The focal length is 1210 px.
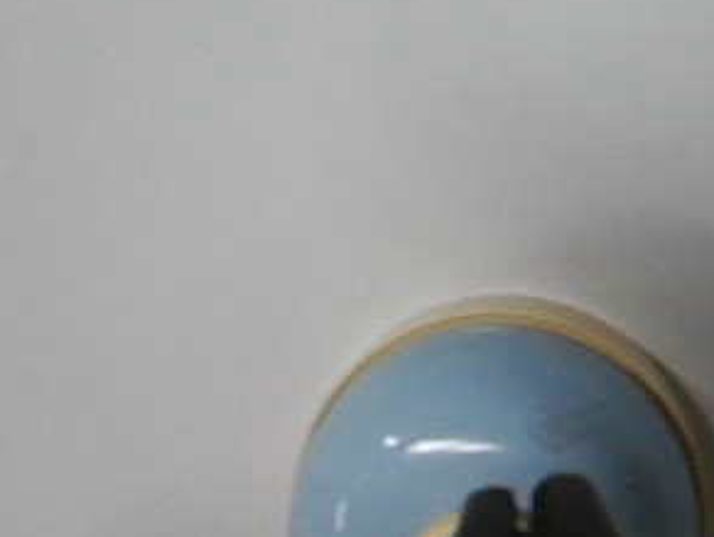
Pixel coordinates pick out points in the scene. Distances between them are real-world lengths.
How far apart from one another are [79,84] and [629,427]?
0.350 ft

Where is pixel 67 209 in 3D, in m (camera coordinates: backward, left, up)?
(-0.206, 0.047, 0.010)

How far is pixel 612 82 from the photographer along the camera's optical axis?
187 mm

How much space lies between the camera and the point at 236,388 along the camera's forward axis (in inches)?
7.92

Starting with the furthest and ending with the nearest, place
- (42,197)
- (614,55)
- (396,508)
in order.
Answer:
1. (42,197)
2. (614,55)
3. (396,508)

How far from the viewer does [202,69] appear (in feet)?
0.662

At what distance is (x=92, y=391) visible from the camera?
0.206m

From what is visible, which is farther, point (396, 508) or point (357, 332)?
point (357, 332)

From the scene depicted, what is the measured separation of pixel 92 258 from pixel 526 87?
7.6 centimetres

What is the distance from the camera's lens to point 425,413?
0.526 feet

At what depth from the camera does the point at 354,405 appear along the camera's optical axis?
0.168 metres

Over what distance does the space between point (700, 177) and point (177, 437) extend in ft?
0.310

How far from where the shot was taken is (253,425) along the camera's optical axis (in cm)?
20.1

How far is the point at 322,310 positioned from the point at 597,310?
44 millimetres

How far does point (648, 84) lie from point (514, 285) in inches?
1.51

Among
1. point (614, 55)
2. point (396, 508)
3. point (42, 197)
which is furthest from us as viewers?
point (42, 197)

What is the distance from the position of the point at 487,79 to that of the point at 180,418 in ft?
0.244

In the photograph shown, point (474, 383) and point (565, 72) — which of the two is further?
point (565, 72)

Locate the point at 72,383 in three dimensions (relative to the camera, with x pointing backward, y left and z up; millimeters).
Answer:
(-207, 46, -19)

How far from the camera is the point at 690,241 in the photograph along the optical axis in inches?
7.28

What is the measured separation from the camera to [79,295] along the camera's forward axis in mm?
206

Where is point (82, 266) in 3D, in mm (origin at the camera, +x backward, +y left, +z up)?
(-206, 44, 0)

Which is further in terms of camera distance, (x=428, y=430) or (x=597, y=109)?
(x=597, y=109)
